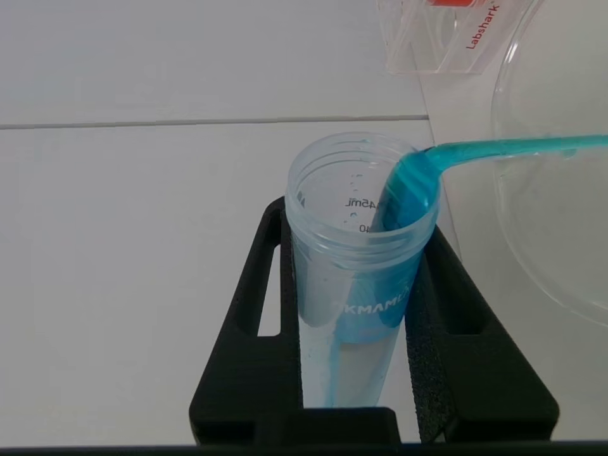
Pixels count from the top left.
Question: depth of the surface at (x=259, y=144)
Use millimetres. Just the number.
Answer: 398

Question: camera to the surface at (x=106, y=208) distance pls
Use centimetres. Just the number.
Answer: 36.9

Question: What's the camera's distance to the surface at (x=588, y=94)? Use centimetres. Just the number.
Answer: 22.3

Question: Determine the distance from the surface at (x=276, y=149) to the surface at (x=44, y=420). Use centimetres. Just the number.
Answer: 29.1

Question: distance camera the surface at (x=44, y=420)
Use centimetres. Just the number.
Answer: 30.9

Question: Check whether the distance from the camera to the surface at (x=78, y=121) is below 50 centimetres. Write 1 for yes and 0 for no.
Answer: 1

